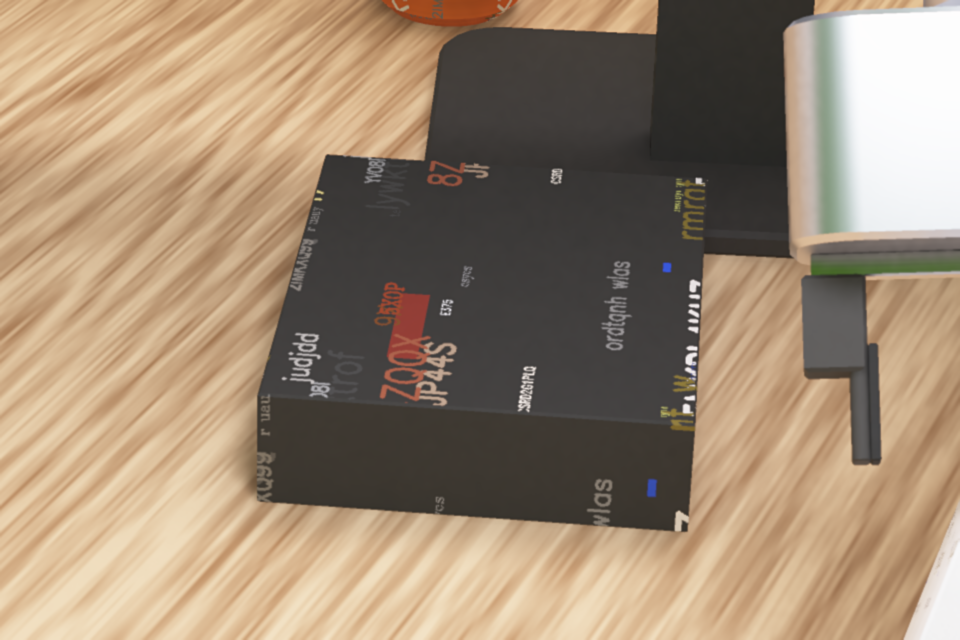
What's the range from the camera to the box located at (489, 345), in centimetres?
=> 100 cm
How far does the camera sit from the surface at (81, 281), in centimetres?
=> 111 cm
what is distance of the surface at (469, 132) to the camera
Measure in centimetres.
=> 120 cm
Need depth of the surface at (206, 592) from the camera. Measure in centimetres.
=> 95 cm
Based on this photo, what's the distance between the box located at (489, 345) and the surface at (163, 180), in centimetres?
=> 22 cm
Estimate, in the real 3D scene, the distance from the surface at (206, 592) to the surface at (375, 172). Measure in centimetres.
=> 21 cm
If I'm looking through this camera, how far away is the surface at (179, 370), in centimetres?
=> 106 cm
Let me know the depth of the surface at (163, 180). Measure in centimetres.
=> 118 cm
